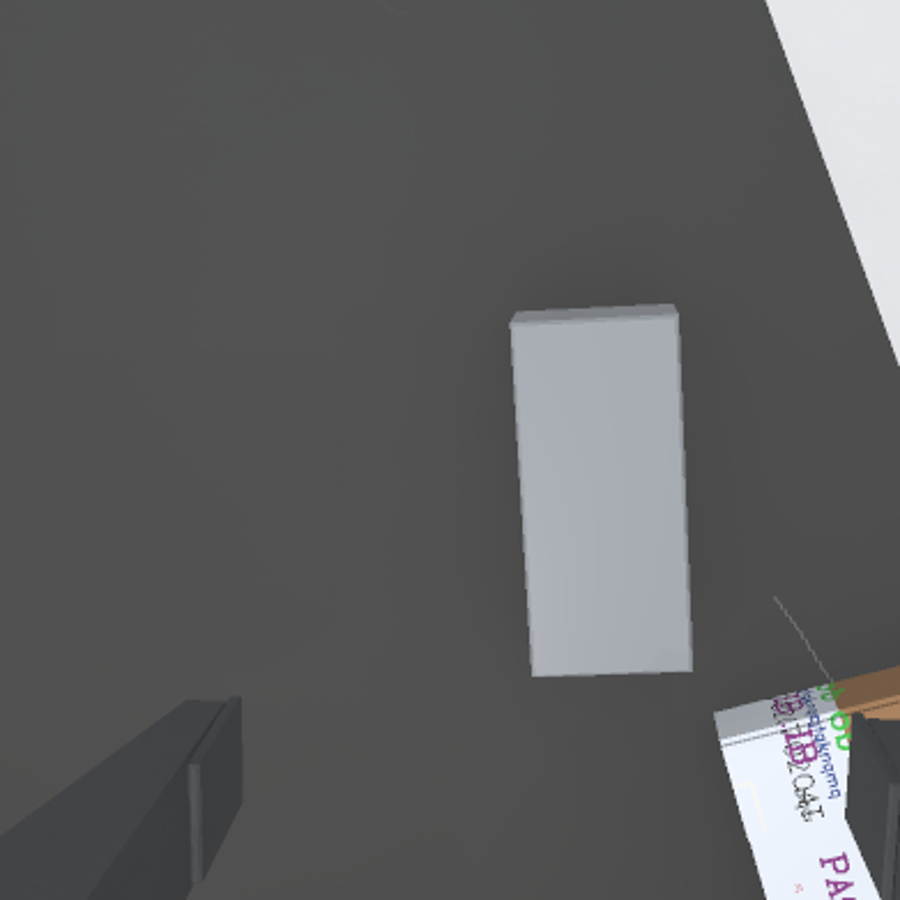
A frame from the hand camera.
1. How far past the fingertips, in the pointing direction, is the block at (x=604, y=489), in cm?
7.5 cm ahead.
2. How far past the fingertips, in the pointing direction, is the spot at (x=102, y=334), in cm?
9.5 cm ahead.
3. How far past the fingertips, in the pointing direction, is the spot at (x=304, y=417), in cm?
9.3 cm ahead.
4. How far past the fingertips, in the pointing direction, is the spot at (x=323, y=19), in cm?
9.3 cm ahead.
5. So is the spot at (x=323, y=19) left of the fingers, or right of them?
Left!
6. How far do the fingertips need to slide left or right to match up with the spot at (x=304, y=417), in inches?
Approximately 1.8 in to the left.
